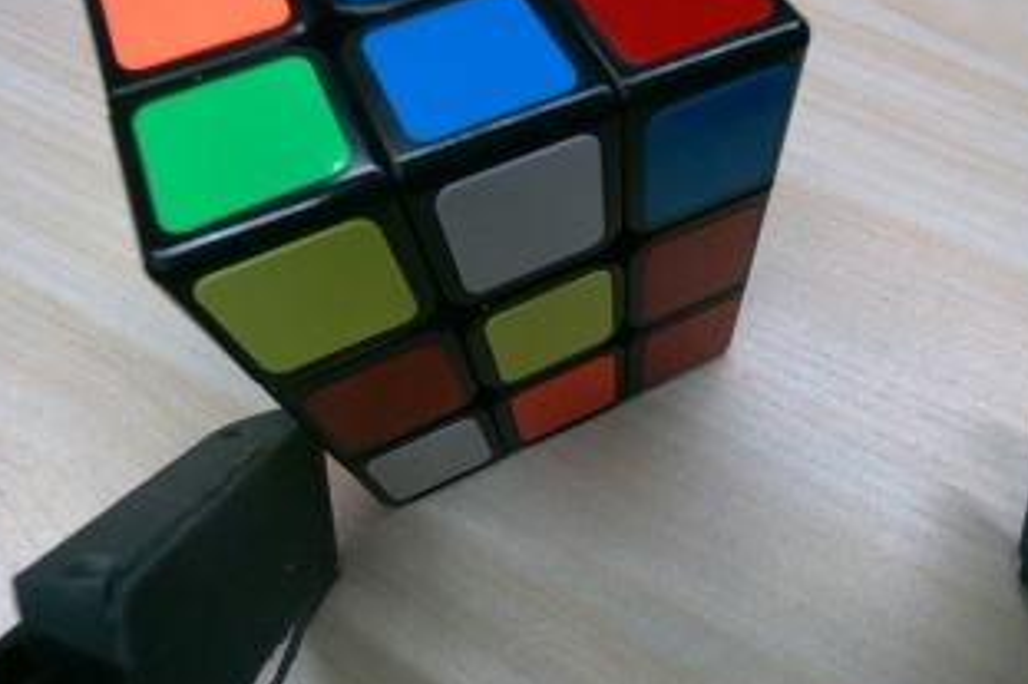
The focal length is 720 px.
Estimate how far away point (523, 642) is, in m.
0.094
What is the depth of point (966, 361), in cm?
11.2
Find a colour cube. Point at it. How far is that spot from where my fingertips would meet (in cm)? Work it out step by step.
Where the fingertips would meet: pixel (667, 421), depth: about 11.2 cm
Colour cube: pixel (454, 166), depth: about 5.1 cm
Forward = object depth - fingertip depth = 5.1 - 11.2 = -6.1 cm
Right of the fingertips: about -2.0 cm
Down from the fingertips: about -2.2 cm
Straight-line distance = sqrt(forward^2 + right^2 + down^2) = sqrt((-6.1)^2 + (-2.0)^2 + (-2.2)^2) = 6.8 cm
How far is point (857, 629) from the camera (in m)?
0.094
